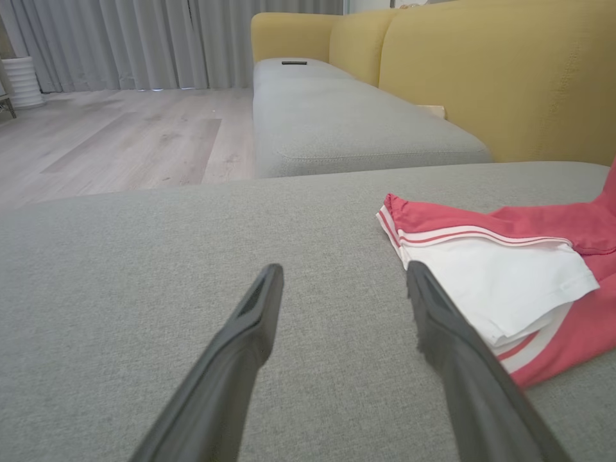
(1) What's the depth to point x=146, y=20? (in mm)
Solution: That's 3134 mm.
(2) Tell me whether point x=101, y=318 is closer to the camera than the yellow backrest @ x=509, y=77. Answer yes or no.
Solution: yes
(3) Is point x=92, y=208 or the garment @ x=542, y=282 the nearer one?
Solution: Should be the garment @ x=542, y=282.
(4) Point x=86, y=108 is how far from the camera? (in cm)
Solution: I'd estimate 265.5 cm.
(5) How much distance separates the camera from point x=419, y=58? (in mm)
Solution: It's 1160 mm away.
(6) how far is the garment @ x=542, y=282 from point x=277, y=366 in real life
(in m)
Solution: Around 0.210 m, point to point.
